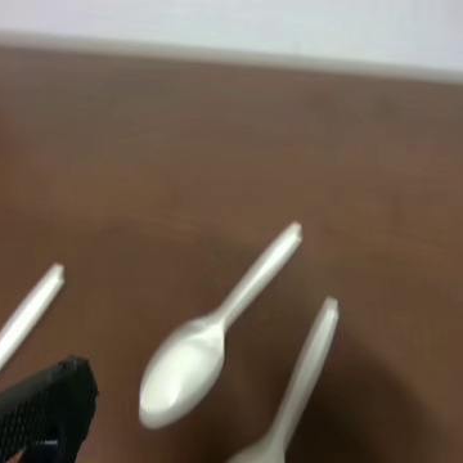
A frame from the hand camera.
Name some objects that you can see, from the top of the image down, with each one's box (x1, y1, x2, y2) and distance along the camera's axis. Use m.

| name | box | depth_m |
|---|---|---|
| white plastic spoon | [139, 222, 302, 428] | 0.243 |
| white plastic spoon | [228, 298, 338, 463] | 0.220 |

